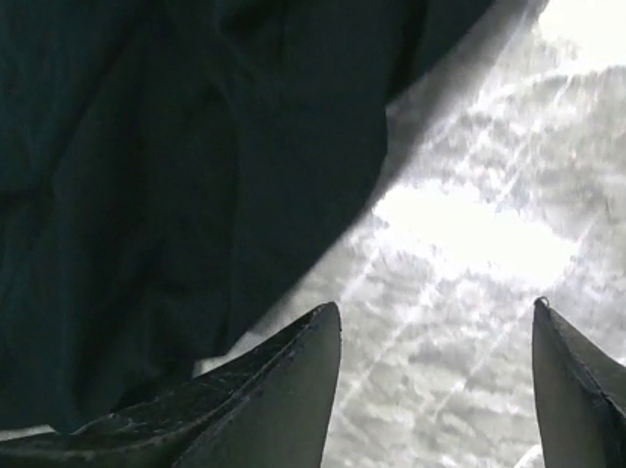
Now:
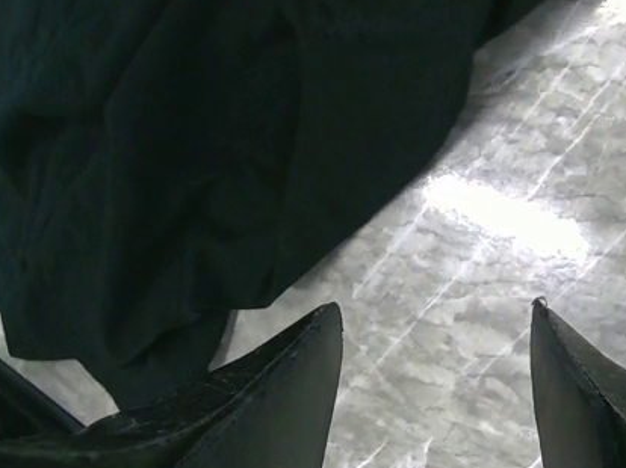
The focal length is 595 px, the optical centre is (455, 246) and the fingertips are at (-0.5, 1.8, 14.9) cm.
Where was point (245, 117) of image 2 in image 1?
[189, 178]
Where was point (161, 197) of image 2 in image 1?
[115, 260]
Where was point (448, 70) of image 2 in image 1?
[365, 125]
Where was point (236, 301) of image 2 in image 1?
[196, 351]
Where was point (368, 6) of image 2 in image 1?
[285, 71]
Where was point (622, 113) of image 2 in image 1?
[544, 164]
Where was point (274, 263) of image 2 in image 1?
[228, 312]
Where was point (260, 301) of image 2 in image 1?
[219, 348]
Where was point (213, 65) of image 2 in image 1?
[153, 133]
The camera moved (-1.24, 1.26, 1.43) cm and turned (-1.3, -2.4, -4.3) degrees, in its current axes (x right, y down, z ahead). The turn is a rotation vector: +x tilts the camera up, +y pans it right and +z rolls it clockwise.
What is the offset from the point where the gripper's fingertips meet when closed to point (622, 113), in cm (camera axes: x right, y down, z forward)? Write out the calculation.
Same point in image 1: (544, 164)
Lens distortion: small
With the camera's turn undone = (544, 164) rotated by (1.3, 2.4, 4.3) degrees = (576, 157)
Disparity in x = 576 - 622 = -46 px
Pixels from centre = 576 - 455 = 121 px
Depth = (focal length * move right - pixels from centre * move ahead) / disparity = (595 * (-1.24) - 121 * 1.43) / (-46) = (-737.8 - 173.03) / (-46) = -910.83 / (-46) = 19.8 cm
Right of the camera = (x - centre x) * depth / focal length = (622 - 455) * 19.8 / 595 = 5.6 cm
Down from the camera = (y - centre y) * depth / focal length = (113 - 246) * 19.8 / 595 = -4.4 cm
Offset = (right, down, depth) - fingertips = (5.6, -4.4, 19.8) - (-0.5, 1.8, 14.9) = (6.1, -6.2, 4.9) cm
Is that point where the fingertips would close? no
